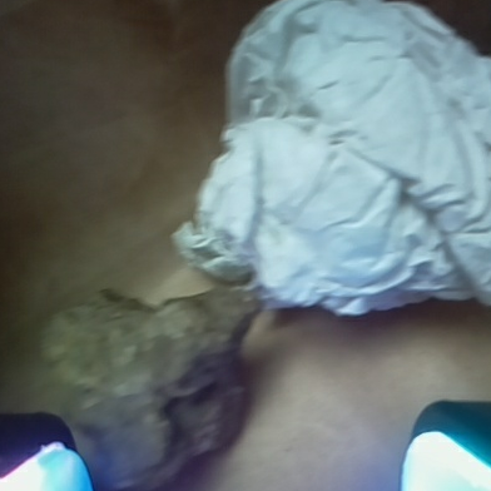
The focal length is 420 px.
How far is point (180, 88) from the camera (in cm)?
8.2
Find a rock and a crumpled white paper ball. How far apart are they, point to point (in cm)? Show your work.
Rock: at (153, 381), depth: about 5.9 cm
Crumpled white paper ball: at (387, 165), depth: about 4.9 cm
Offset across the image: about 4.1 cm
Depth offset = 5.9 - 4.9 = 1.0 cm
Distance = sqrt(offset across the image^2 + depth offset^2) = sqrt(4.1^2 + 1.0^2) = 4.2 cm
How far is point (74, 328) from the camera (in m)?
0.067
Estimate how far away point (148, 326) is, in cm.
6.1
